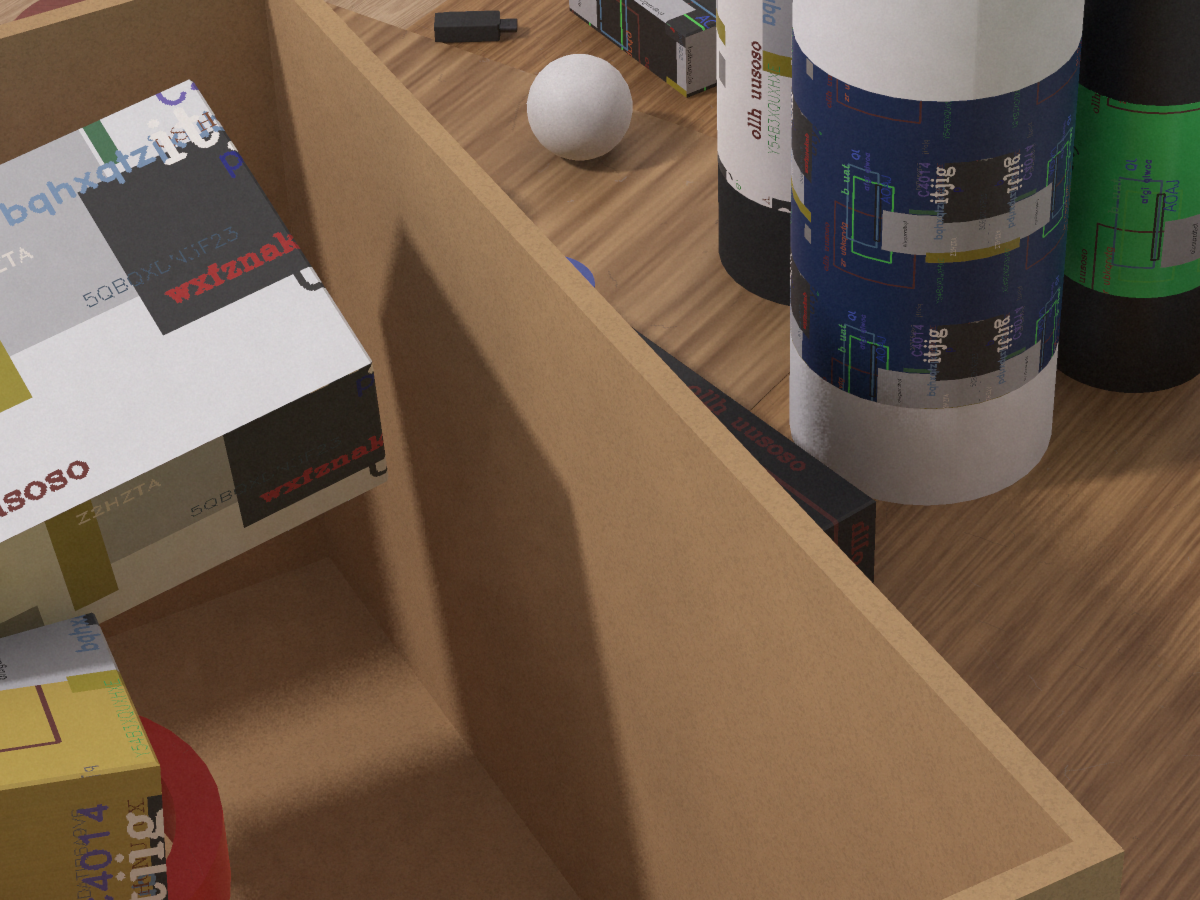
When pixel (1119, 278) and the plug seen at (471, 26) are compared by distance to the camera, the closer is pixel (1119, 278).
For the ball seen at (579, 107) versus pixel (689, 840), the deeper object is the ball seen at (579, 107).
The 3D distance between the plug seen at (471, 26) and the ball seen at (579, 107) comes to 4 inches.
